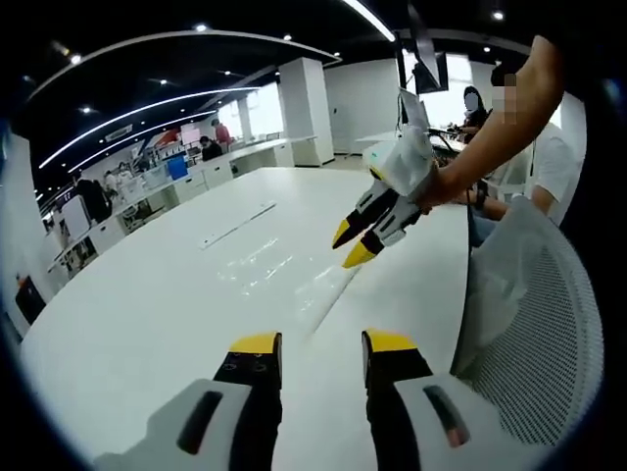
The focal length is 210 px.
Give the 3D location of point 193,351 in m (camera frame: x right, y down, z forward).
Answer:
(-0.196, 0.180, 0.242)

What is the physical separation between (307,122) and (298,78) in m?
1.08

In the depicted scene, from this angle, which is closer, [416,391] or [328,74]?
[416,391]

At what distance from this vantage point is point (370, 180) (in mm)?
814

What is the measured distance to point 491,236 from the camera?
0.29 m

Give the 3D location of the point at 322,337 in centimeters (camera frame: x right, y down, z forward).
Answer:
(0.5, 13.9, 26.2)

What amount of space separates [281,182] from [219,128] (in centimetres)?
423.8

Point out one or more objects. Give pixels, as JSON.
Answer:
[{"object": "white table", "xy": [147, 324]}, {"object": "clear plastic zip bag", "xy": [279, 263]}, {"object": "seated person", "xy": [539, 167]}]

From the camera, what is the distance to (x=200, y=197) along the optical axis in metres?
0.98

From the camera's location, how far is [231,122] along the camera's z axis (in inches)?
223.02

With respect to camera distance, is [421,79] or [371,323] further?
[421,79]

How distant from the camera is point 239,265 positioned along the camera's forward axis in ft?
1.40

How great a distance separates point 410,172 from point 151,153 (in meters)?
6.46

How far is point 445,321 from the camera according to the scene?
9.50 inches

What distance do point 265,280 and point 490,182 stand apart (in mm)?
1636

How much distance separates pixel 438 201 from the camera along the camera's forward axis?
0.24 m

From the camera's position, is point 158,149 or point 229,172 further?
point 158,149

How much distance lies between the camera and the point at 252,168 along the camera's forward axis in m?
3.44
